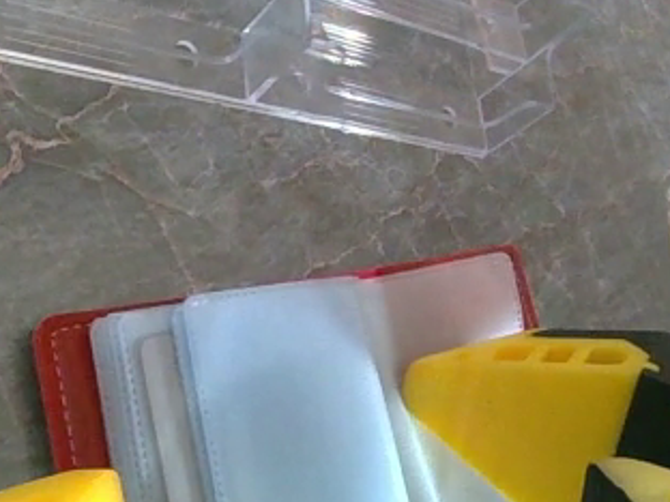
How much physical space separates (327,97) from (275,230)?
4.7 cm

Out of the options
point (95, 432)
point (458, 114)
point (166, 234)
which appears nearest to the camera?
point (95, 432)

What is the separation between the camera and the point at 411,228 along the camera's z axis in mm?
256

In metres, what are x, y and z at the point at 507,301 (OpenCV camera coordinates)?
(0.053, 0.015, 0.260)

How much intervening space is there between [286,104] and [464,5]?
0.333 ft

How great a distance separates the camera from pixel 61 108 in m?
0.193

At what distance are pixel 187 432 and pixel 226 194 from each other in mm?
64

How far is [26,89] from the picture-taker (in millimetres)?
189

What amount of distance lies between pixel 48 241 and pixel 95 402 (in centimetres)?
3.6

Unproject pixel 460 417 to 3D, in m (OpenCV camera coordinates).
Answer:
(0.032, 0.042, 0.218)

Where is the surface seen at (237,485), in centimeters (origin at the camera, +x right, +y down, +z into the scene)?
(-2.1, 4.9, 18.2)

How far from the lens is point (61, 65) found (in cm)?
19.5

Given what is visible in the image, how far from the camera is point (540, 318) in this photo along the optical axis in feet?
0.932

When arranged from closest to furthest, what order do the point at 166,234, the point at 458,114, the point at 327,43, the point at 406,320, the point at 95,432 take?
the point at 95,432 → the point at 166,234 → the point at 406,320 → the point at 327,43 → the point at 458,114

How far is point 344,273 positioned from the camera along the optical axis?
23.2cm

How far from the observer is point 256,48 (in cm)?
23.4

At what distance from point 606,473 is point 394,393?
0.440ft

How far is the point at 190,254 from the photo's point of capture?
0.205m

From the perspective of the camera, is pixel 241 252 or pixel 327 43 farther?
pixel 327 43

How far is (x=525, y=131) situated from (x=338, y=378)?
0.473 feet

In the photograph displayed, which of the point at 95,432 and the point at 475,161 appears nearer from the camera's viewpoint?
the point at 95,432

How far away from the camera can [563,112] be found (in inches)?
12.93
